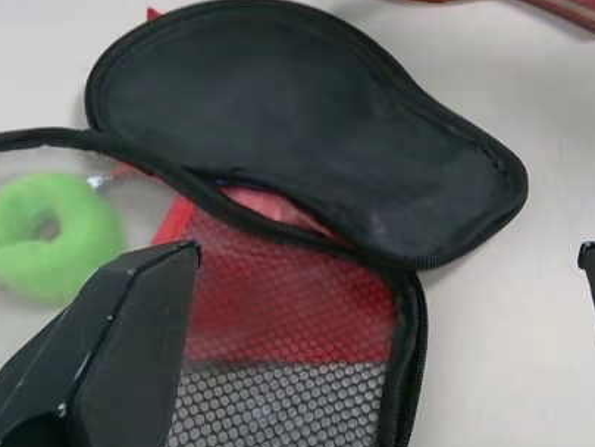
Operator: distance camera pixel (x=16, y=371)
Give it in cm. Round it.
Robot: 7
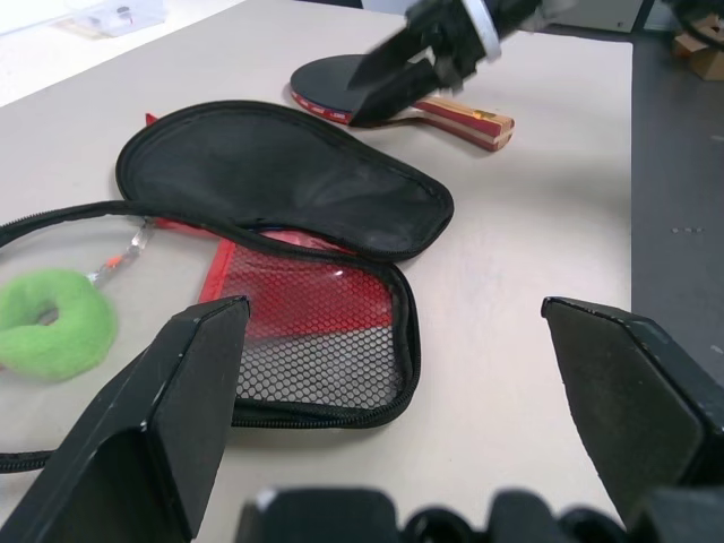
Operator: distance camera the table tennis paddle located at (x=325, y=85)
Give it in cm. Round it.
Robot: 48
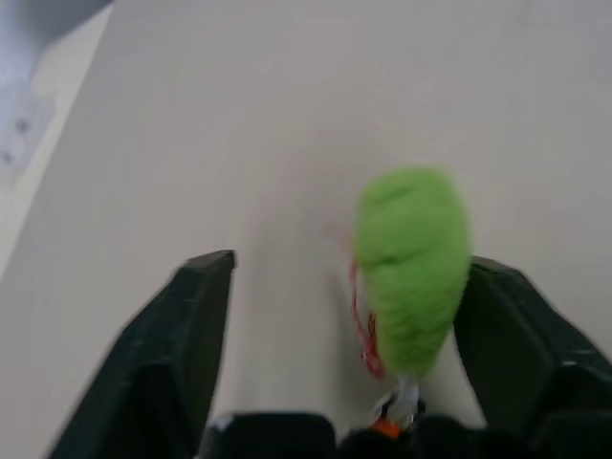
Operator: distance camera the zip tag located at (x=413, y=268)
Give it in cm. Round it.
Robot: 7
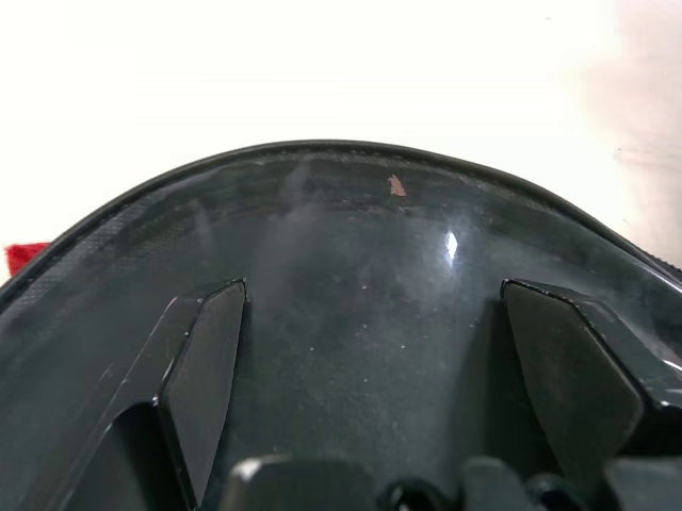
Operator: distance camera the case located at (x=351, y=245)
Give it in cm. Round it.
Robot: 11
